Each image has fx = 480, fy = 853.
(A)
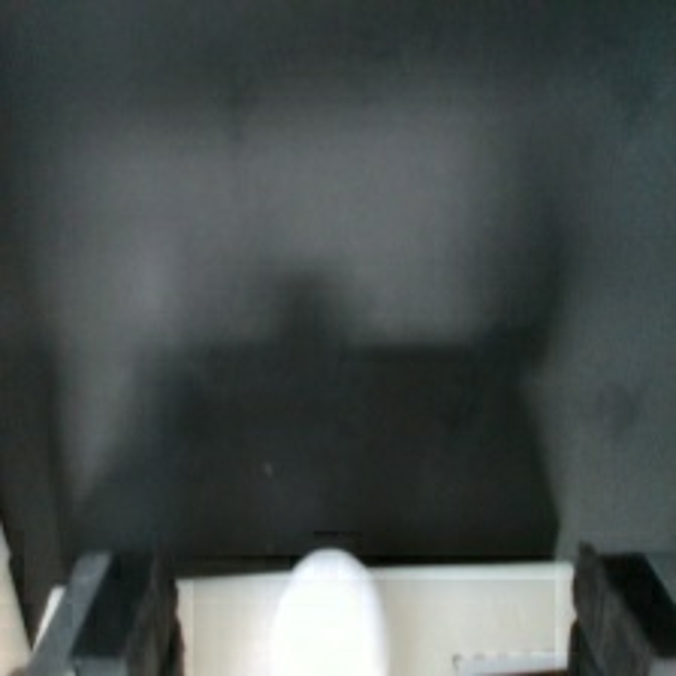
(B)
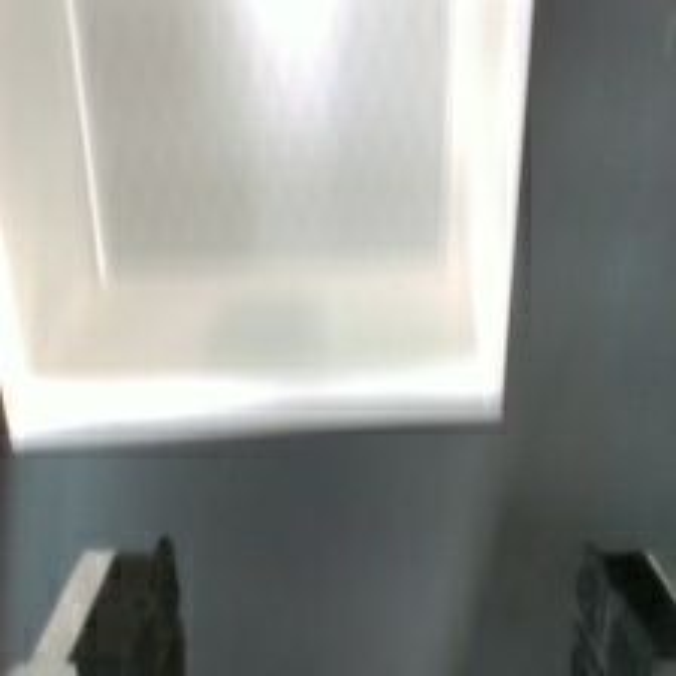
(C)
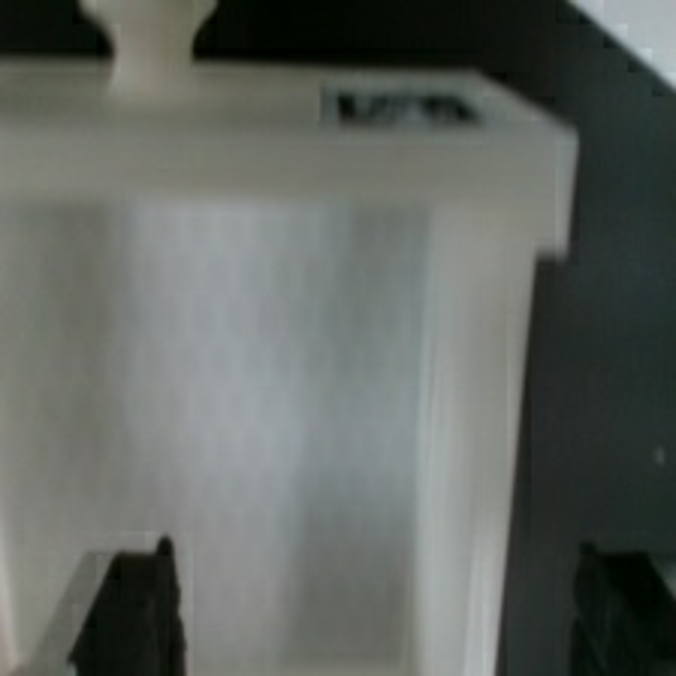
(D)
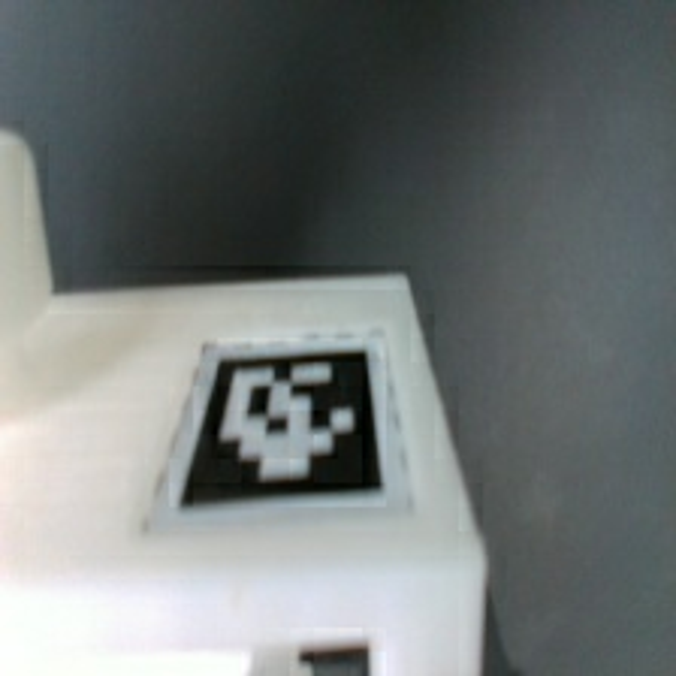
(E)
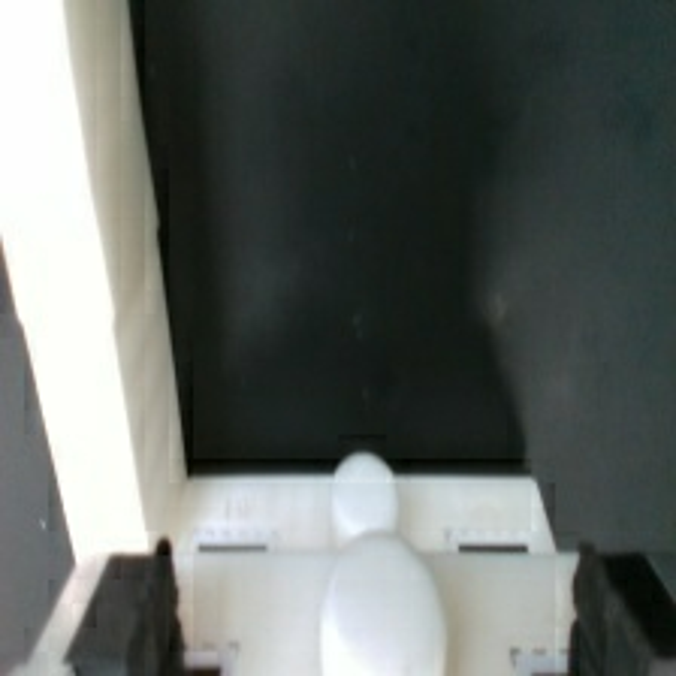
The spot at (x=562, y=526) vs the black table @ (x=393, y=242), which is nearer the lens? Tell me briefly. The black table @ (x=393, y=242) is closer to the camera.
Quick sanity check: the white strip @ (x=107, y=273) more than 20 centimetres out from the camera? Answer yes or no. no
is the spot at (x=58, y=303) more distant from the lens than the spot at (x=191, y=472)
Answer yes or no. no
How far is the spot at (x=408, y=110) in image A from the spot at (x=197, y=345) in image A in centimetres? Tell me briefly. I get 4.4 centimetres.
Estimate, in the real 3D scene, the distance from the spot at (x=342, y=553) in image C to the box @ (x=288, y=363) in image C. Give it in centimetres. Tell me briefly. Roughly 3.2 centimetres.
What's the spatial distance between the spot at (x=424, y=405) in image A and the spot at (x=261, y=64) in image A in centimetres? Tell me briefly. Roughly 4.8 centimetres in a straight line.
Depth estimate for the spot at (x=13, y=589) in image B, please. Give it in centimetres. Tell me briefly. It's roughly 16.6 centimetres from the lens.
